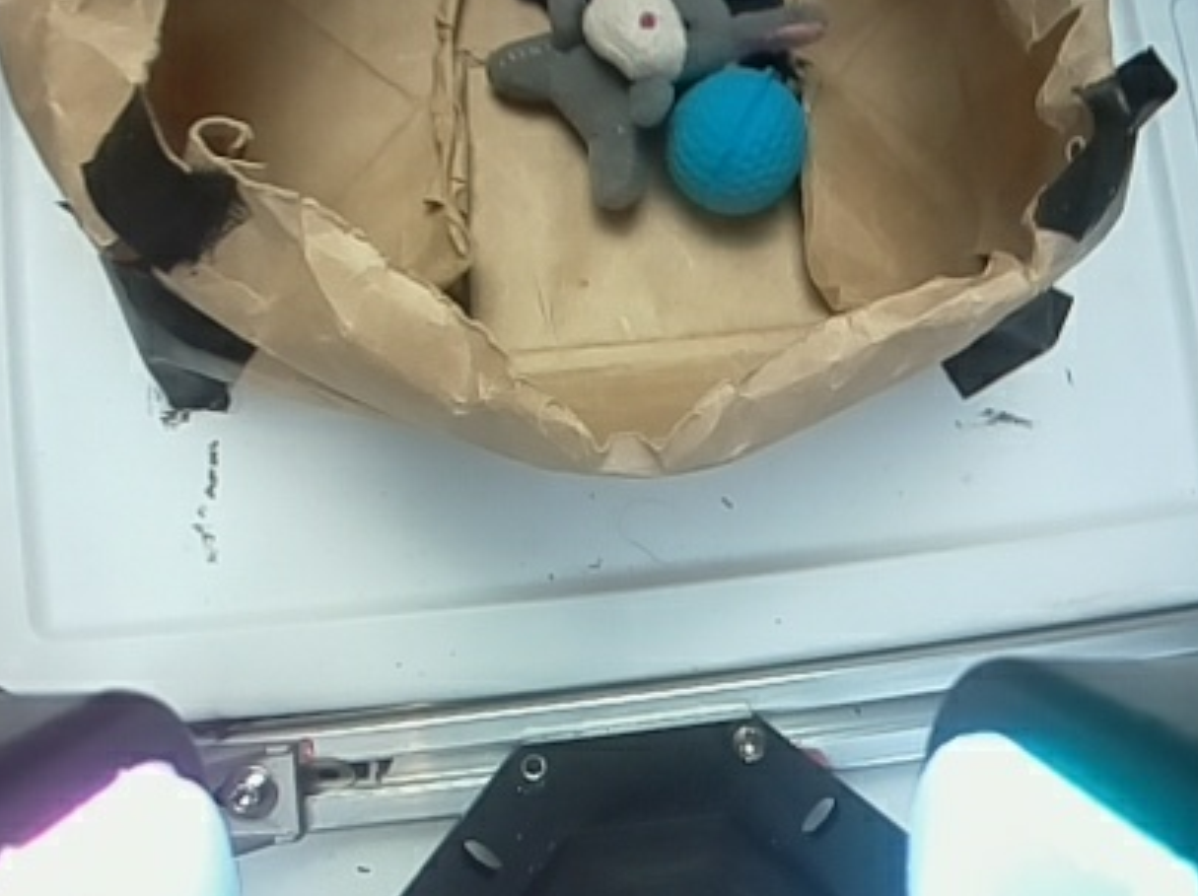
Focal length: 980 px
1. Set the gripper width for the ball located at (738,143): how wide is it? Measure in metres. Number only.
0.038
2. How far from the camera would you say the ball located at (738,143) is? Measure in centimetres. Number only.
26.4
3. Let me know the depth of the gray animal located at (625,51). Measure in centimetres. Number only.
25.7
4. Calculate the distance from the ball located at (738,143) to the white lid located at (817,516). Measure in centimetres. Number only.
11.0
